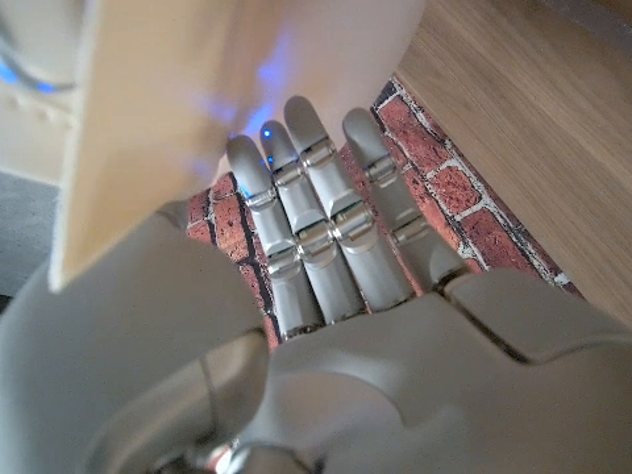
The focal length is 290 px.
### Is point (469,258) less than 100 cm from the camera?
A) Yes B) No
A

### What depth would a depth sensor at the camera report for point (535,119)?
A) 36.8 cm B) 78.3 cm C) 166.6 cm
A

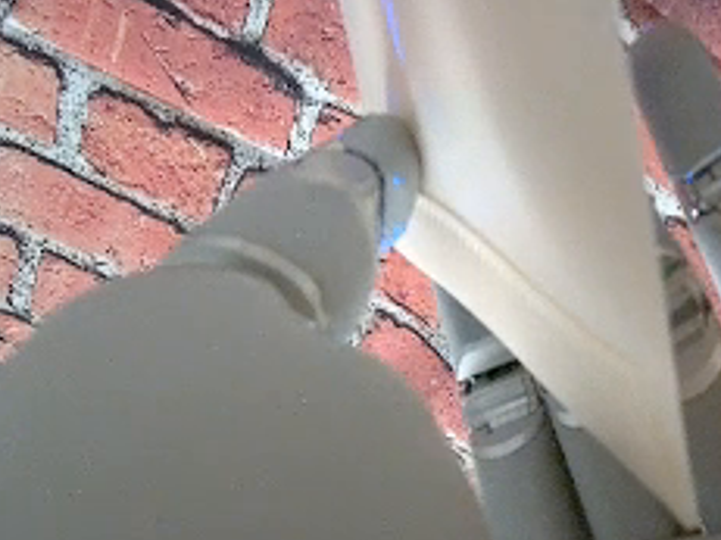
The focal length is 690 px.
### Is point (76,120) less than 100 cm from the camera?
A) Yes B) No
A

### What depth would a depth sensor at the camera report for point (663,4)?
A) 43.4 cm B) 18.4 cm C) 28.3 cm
A

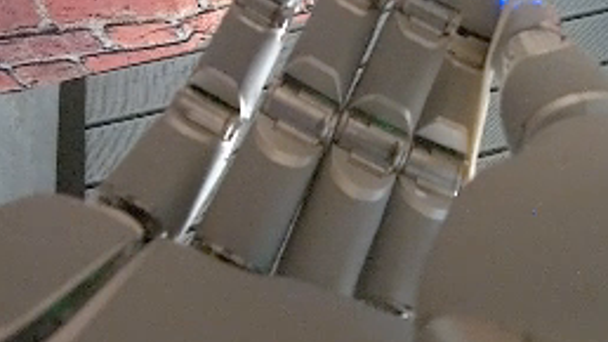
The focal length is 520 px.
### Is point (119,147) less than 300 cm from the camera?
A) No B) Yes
B

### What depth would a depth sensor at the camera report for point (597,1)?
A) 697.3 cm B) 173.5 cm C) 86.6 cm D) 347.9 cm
B

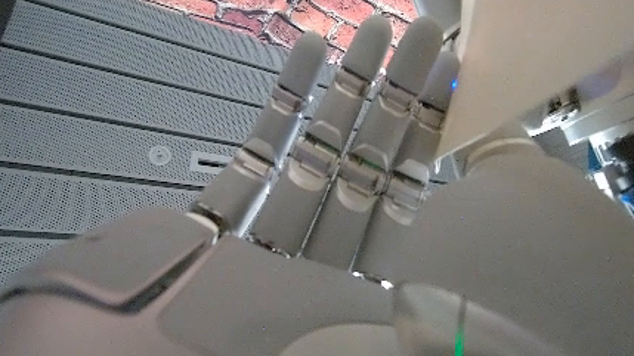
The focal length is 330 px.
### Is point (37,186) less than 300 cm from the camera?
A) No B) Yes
B

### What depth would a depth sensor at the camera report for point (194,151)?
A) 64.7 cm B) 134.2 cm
B

